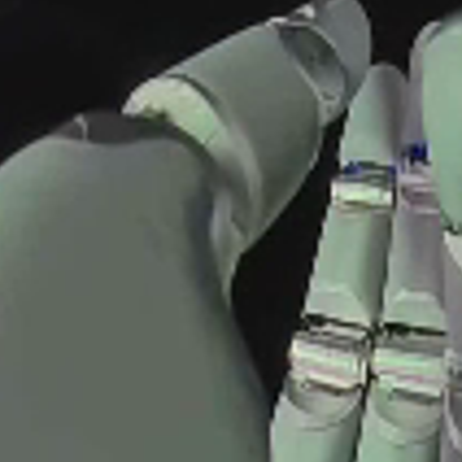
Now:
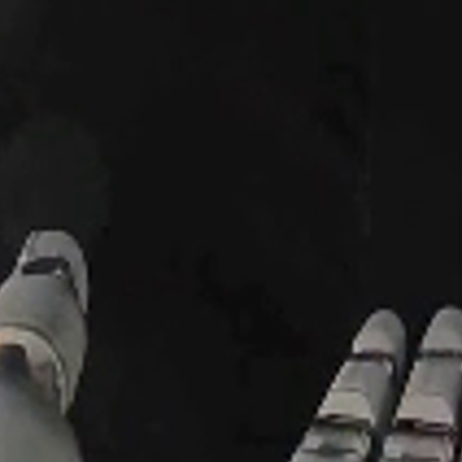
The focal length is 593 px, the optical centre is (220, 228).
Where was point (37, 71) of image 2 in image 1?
out of view
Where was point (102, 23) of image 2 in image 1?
out of view
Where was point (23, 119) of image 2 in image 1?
out of view
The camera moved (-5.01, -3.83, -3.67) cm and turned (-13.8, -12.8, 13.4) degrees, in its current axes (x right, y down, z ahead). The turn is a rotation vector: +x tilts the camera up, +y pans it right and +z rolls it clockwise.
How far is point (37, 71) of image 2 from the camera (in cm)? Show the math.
Same point in image 1: out of view, so can't triangulate
Estimated depth: about 88.7 cm
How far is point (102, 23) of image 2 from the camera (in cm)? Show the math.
Same point in image 1: out of view, so can't triangulate
Estimated depth: about 83.9 cm
